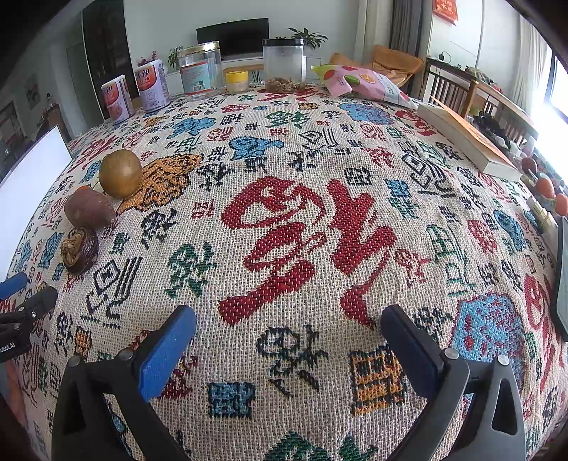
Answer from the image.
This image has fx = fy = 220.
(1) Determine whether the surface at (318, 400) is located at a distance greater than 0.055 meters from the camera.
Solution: yes
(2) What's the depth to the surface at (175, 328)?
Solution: Its depth is about 8.4 centimeters.
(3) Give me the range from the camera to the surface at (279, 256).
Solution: 13.3 centimeters.
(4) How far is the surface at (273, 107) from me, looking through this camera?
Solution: Its depth is about 29.1 centimeters.
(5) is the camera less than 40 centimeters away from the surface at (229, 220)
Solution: yes
